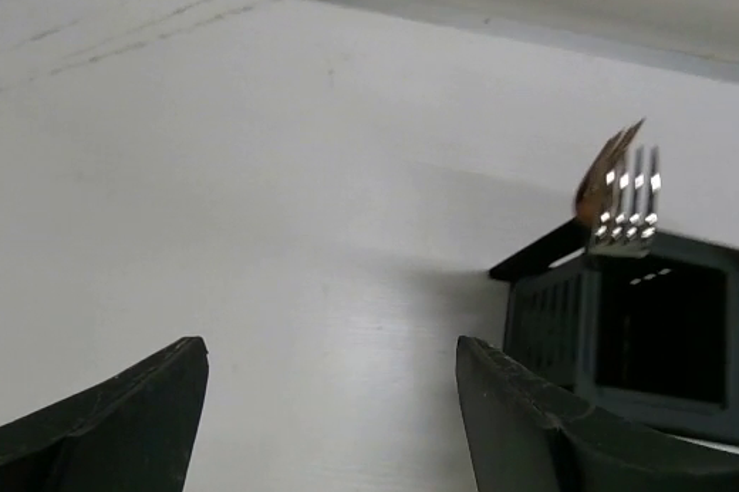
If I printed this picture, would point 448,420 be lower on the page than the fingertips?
Yes.

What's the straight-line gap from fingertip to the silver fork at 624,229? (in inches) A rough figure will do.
Measured from the fingertips, the silver fork at 624,229 is 7 inches away.

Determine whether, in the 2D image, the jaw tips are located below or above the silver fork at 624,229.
In the 2D image, the jaw tips are below the silver fork at 624,229.

